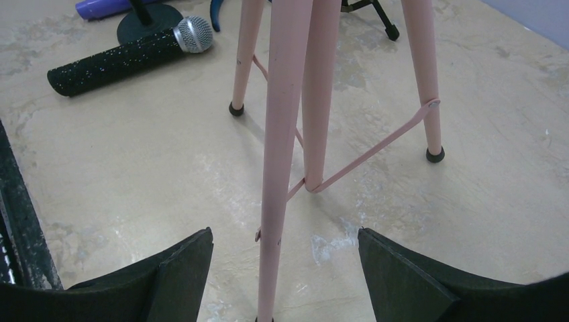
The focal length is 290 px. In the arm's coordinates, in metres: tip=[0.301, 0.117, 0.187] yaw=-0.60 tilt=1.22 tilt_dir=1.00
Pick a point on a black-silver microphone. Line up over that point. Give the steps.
Black-silver microphone: pixel (127, 57)
Where the gripper would land: (296, 277)
Gap right in the picture ~ -0.233 m
Gap up in the picture ~ 0.290 m
Picture right, in the arm's axes = (cos(yaw), sin(yaw)) = (cos(-0.60), sin(-0.60)) = (0.825, -0.565)
Picture up, in the arm's axes = (-sin(yaw), cos(yaw)) = (0.565, 0.825)
Move = gap right * picture right + gap up * picture up = -0.233 * (0.825, -0.565) + 0.290 * (0.565, 0.825) = (-0.028, 0.371) m
Goal = tip + move = (0.301, 0.117) + (-0.028, 0.371) = (0.273, 0.488) m
Distance to move = sqrt((-0.028)**2 + 0.371**2) = 0.372 m
Lined up before the move (within 0.02 m)? 0.372 >= 0.02, so no
